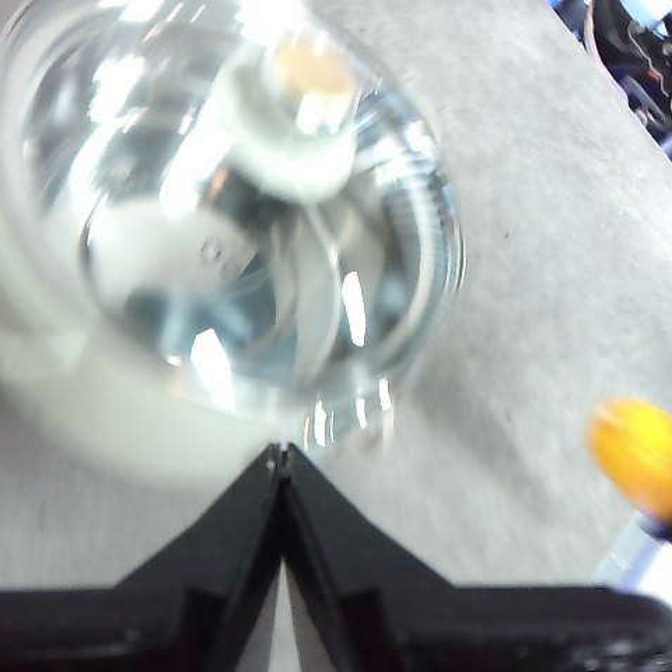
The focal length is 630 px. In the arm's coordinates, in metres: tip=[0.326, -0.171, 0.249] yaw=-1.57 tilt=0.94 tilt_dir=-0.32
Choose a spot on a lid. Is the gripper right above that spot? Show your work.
Lid: pixel (244, 238)
Spot straight below the gripper: (95, 604)
Gap right in the image ≈ 0.046 m
Gap up in the image ≈ 0.190 m
Image right, in the arm's axes = (cos(yaw), sin(yaw)) = (cos(-1.57), sin(-1.57)) = (0.001, -1.000)
Image up, in the arm's axes = (-sin(yaw), cos(yaw)) = (1.000, 0.001)
Move = gap right × image right + gap up × image up = 0.046 × (0.001, -1.000) + 0.190 × (1.000, 0.001) = (0.190, -0.046) m
Goal = tip + move = (0.326, -0.171) + (0.190, -0.046) = (0.516, -0.217) m
Length of the move = √(0.190² + (-0.046)²) = 0.195 m
Lined up (within 0.02 m)? 0.195 ≥ 0.02, so no
